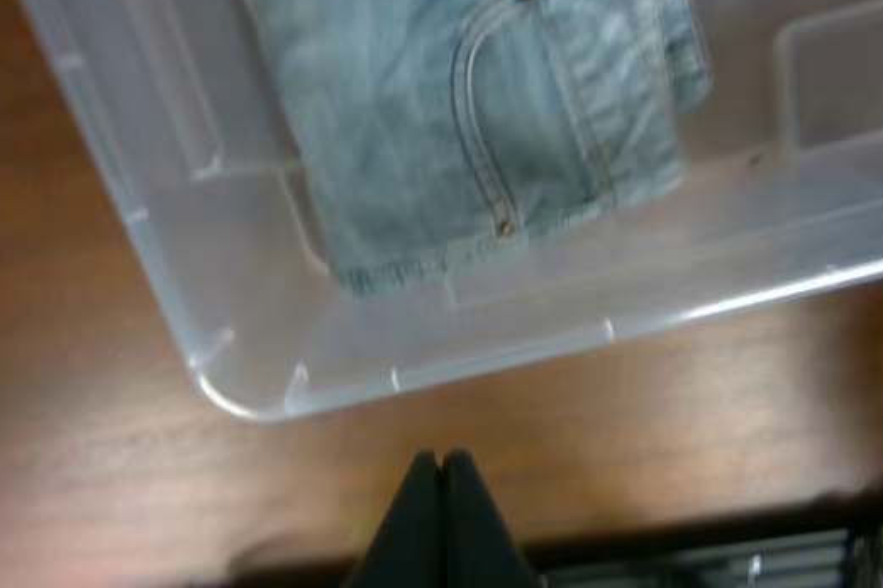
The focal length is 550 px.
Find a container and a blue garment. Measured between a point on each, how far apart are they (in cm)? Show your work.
Container: at (833, 197), depth ~ 30.9 cm
Blue garment: at (483, 94), depth ~ 26.2 cm
Offset in the image plane ~ 20.5 cm
Depth offset = 30.9 - 26.2 = 4.7 cm
Total distance = sqrt(offset in the image plane**2 + depth offset**2) = sqrt(20.5**2 + 4.7**2) = 21.0 cm
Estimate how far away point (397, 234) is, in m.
0.27
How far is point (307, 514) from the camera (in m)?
0.38
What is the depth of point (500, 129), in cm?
26.6
